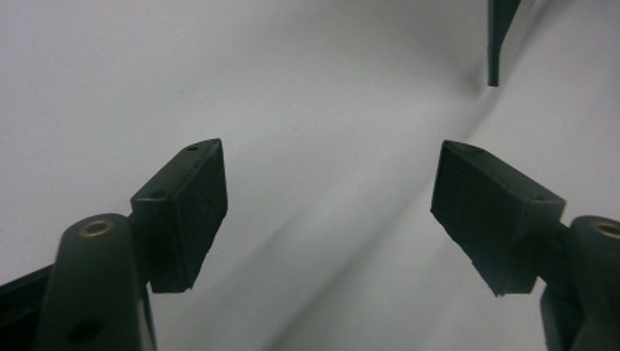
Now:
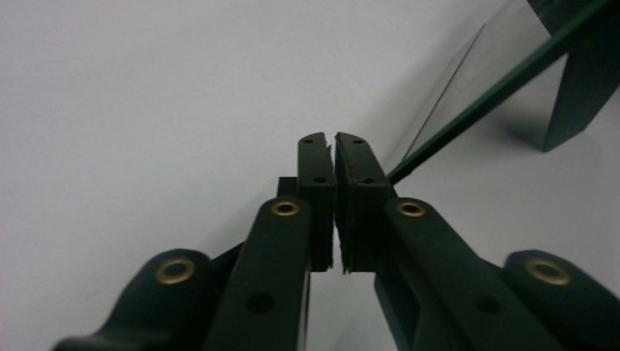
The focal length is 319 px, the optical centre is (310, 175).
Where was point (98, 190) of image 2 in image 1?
[278, 70]
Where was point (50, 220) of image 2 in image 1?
[251, 84]
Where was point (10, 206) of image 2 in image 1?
[224, 74]
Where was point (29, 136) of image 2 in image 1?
[222, 32]
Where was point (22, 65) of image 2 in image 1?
out of view
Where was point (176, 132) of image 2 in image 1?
[323, 37]
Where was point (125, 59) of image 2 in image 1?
out of view
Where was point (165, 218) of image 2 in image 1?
[328, 92]
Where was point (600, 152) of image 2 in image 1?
out of view
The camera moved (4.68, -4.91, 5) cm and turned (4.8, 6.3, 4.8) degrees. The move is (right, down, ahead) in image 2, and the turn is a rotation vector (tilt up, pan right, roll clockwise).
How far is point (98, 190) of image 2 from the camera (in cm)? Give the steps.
In image 1: (278, 70)
Lens distortion: small
Corrected for the turn = (278, 70) rotated by (-4.8, -6.3, -4.8) degrees = (236, 102)
Parallax in x = 236 - 98 = 138 px
Pixels from centre = 236 - 310 = -74 px
Depth = (focal length * move right - pixels from centre * move ahead) / parallax = (319 * 4.68 - (-74) * 5) / 138 = (1492.92 - (-370)) / 138 = 1862.92 / 138 = 13.5 cm
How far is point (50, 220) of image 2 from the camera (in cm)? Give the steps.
In image 1: (251, 84)
Lens distortion: small
Corrected for the turn = (251, 84) rotated by (-4.8, -6.3, -4.8) degrees = (209, 117)
Parallax in x = 209 - 50 = 159 px
Pixels from centre = 209 - 310 = -101 px
Depth = (focal length * move right - pixels from centre * move ahead) / parallax = (319 * 4.68 - (-101) * 5) / 159 = (1492.92 - (-505)) / 159 = 1997.92 / 159 = 12.6 cm
